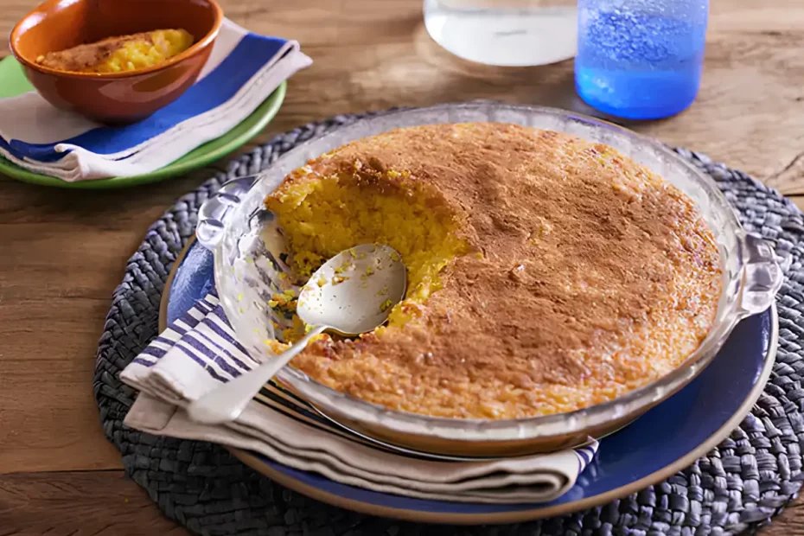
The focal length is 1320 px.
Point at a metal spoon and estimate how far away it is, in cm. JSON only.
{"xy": [322, 309], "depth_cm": 61.9}
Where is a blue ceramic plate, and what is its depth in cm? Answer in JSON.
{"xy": [614, 456], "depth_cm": 54.8}
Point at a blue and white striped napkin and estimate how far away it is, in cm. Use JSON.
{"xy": [310, 433], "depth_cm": 55.5}
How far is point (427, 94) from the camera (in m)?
0.83
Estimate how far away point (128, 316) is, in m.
0.65
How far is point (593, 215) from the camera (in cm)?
63.1
